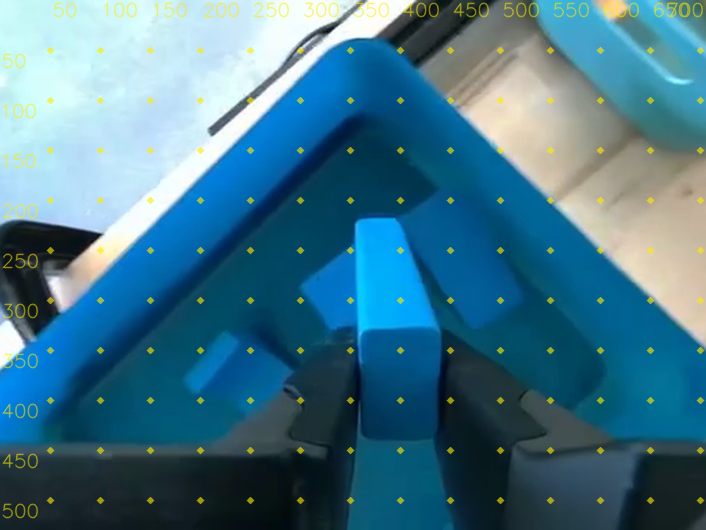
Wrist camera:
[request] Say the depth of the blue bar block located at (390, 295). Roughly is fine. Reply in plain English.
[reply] It's about 0.10 metres away.
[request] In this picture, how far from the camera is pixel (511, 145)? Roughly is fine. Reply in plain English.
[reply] It's 0.23 metres away.
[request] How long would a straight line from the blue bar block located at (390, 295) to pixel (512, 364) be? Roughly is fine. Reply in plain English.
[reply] Around 0.14 metres, point to point.
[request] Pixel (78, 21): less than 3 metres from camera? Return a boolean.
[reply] True
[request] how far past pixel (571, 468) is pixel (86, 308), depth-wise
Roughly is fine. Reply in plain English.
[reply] It's 0.14 metres farther away.
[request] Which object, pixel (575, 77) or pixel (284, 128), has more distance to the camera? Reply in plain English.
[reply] Pixel (575, 77) is further away.
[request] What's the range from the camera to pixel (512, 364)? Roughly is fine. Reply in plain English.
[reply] Around 0.22 metres.
